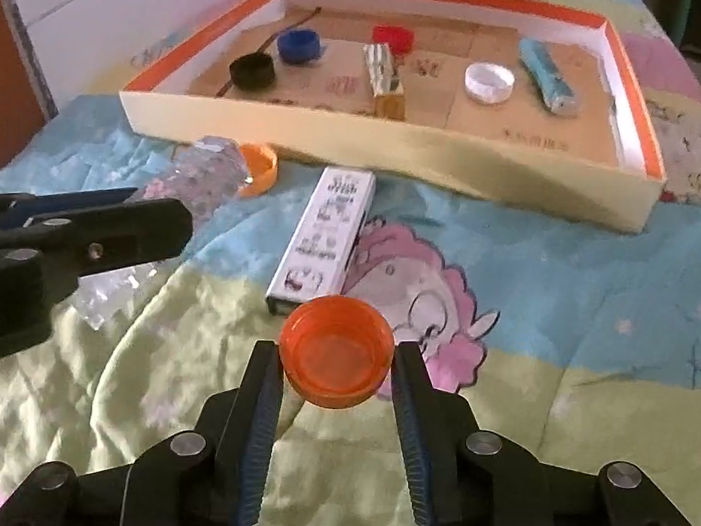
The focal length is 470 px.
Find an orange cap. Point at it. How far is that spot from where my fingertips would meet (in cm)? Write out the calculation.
Where the fingertips would meet: pixel (343, 362), depth ≈ 12.9 cm
Orange cap: pixel (338, 345), depth ≈ 12.1 cm
Ahead = object depth − fingertip depth = 12.1 − 12.9 = -0.8 cm
Right of the fingertips ≈ -0.2 cm
Down from the fingertips ≈ -0.7 cm
Straight-line distance = √(ahead² + right² + down²) = √((-0.8)² + (-0.2)² + (-0.7)²) = 1.1 cm
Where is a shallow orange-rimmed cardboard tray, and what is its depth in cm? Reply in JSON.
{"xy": [513, 165], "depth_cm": 19.2}
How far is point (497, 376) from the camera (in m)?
0.150
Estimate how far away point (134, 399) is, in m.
0.151
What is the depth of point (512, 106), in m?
0.261
